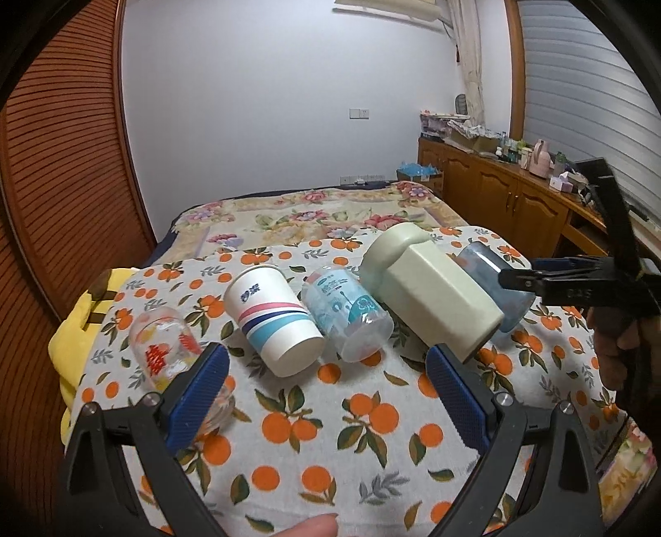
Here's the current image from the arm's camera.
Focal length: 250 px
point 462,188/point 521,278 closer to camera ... point 521,278
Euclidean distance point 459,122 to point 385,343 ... 2.01 m
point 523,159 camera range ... 1.21 m
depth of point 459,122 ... 1.51 m
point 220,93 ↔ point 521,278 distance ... 2.18 m
